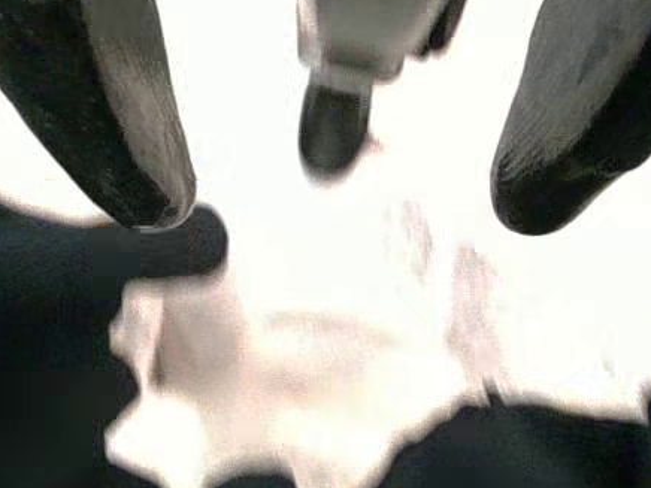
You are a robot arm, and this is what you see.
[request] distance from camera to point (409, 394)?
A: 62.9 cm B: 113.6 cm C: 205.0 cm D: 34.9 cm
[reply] A: 62.9 cm
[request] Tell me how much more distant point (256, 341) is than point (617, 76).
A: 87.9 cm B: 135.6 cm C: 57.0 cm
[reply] C: 57.0 cm
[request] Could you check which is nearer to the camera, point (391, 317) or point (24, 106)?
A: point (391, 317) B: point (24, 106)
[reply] B: point (24, 106)
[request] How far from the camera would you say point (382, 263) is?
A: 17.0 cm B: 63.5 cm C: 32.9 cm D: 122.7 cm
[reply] B: 63.5 cm
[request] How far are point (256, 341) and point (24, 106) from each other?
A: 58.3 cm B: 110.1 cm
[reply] A: 58.3 cm
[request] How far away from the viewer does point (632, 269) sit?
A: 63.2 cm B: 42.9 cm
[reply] A: 63.2 cm
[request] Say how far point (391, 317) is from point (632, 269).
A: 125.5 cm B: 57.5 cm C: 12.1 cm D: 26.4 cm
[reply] D: 26.4 cm
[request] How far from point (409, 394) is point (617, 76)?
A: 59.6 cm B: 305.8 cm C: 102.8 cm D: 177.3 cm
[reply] A: 59.6 cm
